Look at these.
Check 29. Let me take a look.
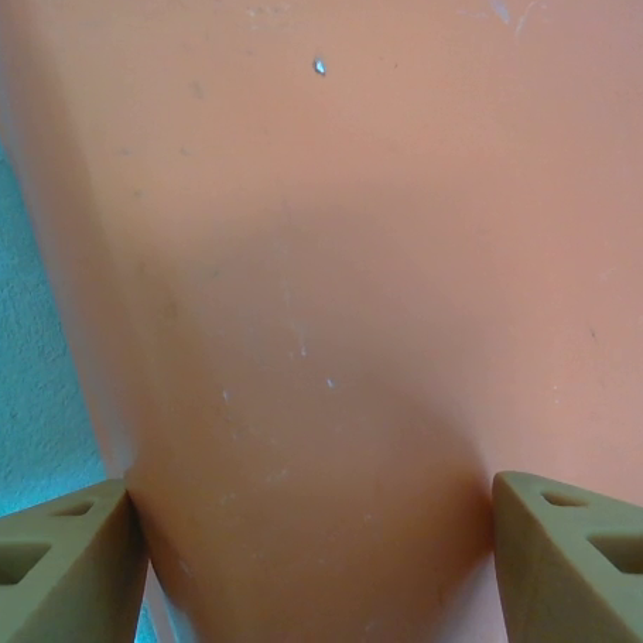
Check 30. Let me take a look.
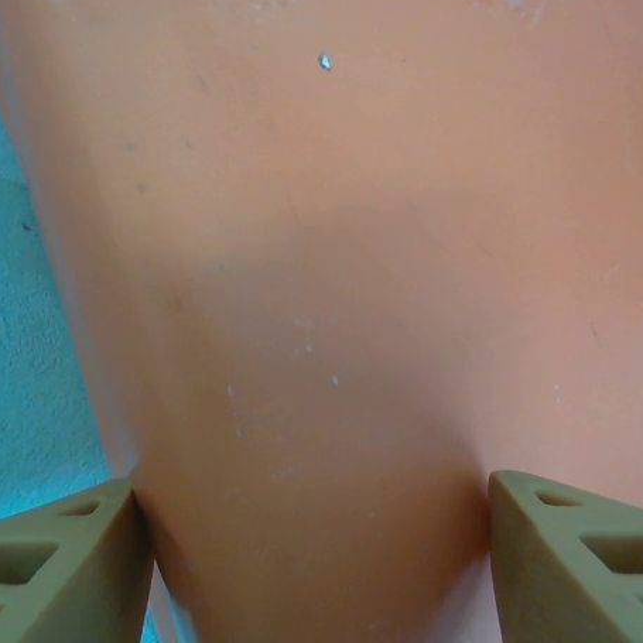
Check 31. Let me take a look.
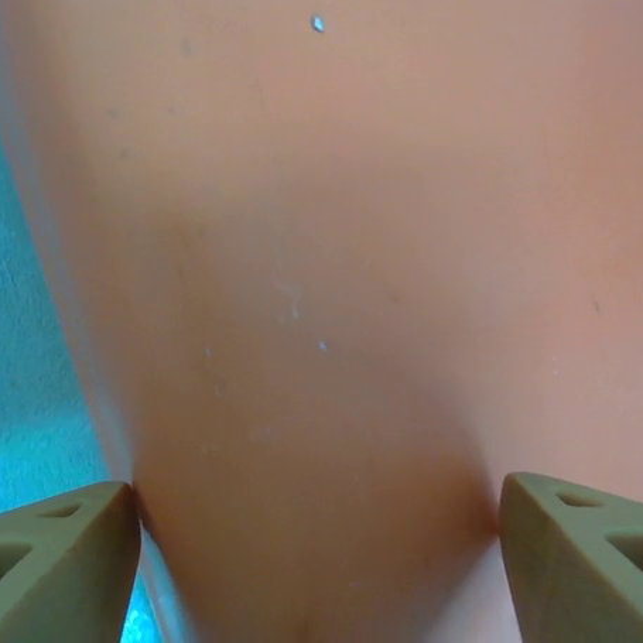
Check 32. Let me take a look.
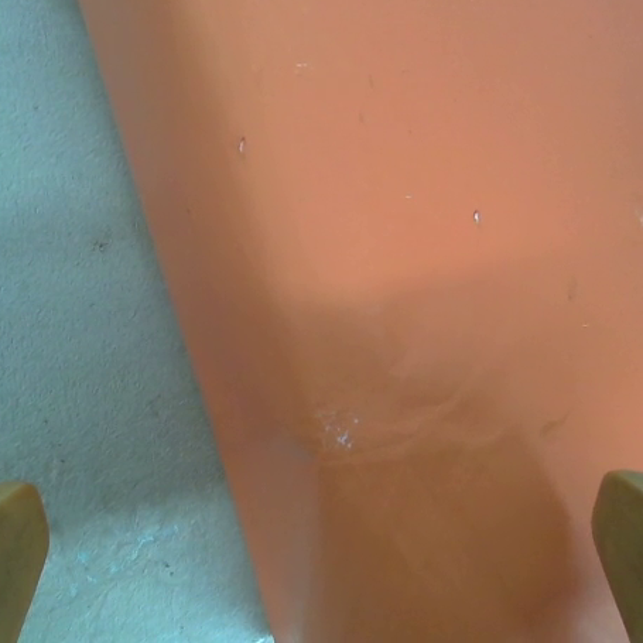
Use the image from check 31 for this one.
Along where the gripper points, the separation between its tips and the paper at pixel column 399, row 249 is 20 mm.
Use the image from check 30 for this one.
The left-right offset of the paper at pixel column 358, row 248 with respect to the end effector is 6 mm right.
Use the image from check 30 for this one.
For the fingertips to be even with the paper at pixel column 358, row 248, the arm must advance 7 mm.
